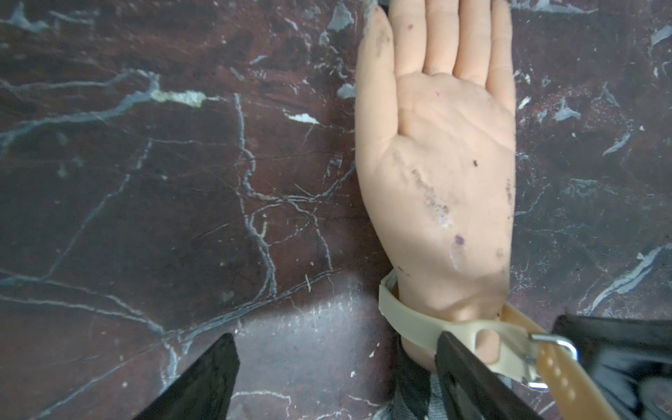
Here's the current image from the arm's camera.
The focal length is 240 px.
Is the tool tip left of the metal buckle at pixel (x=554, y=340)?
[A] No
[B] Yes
B
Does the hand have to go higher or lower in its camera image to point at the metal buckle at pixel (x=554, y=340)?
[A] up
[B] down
A
